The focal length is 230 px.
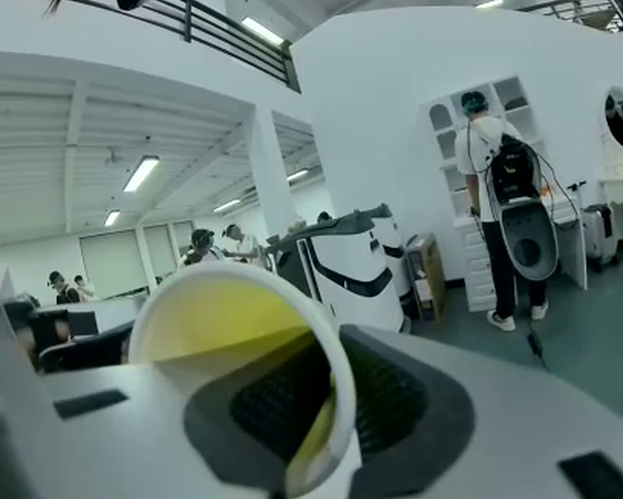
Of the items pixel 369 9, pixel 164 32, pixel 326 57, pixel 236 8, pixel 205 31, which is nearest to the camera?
pixel 164 32

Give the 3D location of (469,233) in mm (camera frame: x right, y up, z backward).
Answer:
(1156, 87, -1469)

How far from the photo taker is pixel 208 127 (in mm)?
2461

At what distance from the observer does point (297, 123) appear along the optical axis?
2519 millimetres

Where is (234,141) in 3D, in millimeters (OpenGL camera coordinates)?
(-1019, 1362, -2715)

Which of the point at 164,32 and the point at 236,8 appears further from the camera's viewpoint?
the point at 236,8

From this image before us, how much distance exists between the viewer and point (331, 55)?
2.179m

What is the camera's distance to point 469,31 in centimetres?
129.9

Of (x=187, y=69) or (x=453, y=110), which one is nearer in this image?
(x=187, y=69)

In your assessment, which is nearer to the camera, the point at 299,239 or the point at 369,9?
the point at 299,239

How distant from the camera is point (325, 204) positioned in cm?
510.0

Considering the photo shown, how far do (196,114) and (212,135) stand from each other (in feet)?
1.840

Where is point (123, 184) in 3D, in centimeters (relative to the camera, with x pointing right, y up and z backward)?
(-309.0, 93.2, -314.0)

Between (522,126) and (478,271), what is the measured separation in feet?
4.388

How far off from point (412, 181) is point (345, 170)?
30.91 inches

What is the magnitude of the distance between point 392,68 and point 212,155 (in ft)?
8.634

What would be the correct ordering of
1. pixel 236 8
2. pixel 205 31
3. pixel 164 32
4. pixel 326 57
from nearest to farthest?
pixel 164 32 < pixel 205 31 < pixel 326 57 < pixel 236 8

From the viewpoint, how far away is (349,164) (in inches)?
95.46

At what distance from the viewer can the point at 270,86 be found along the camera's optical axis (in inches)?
83.52

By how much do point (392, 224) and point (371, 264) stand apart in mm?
816

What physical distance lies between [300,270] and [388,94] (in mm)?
1982

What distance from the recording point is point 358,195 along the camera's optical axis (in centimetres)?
245.7

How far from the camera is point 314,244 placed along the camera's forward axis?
51.99 inches
